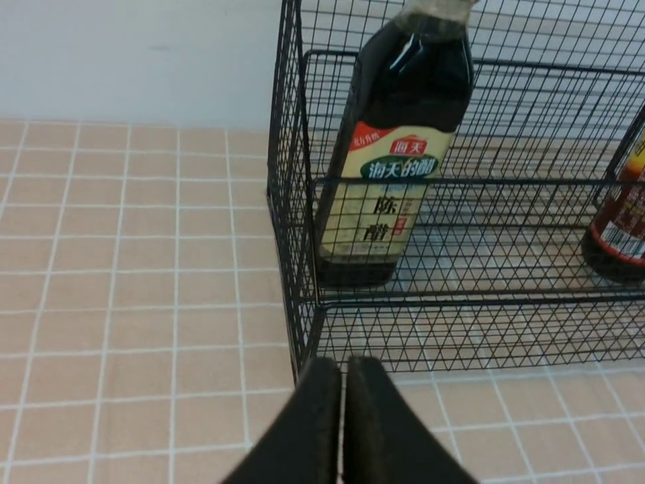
pixel <35, 33> observed depth (inches): 21.6
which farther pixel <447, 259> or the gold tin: No gold tin in view.
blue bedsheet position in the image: Not in this picture.
the squarish bottle z-depth (inches): 15.5
